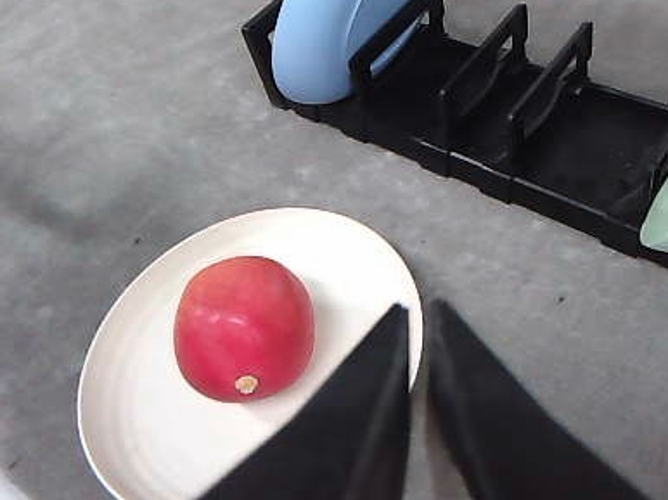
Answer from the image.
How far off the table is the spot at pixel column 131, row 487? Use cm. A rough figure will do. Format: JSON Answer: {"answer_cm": 2}
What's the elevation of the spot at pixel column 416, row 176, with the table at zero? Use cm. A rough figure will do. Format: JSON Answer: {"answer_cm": 0}
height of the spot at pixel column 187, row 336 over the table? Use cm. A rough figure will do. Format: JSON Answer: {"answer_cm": 7}
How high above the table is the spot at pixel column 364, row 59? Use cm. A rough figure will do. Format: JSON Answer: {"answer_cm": 7}
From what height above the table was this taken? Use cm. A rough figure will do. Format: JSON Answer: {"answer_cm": 41}
